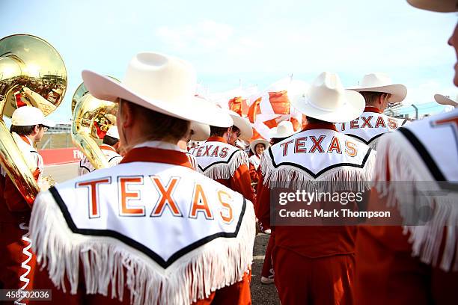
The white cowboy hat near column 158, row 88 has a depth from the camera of 44.1 inches.
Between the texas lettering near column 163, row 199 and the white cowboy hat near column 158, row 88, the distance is 10.4 inches.
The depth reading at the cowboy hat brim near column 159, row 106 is 41.7 inches.
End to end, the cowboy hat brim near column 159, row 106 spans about 13.9 inches.
